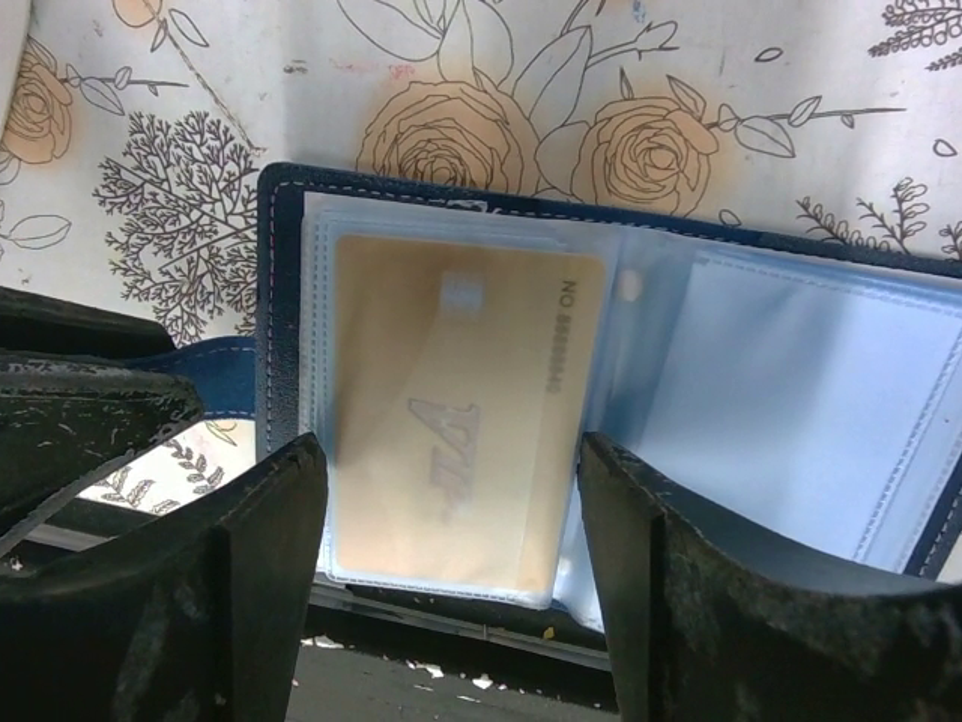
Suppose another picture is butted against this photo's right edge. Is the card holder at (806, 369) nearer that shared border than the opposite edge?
yes

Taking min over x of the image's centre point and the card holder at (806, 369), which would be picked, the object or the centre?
the centre

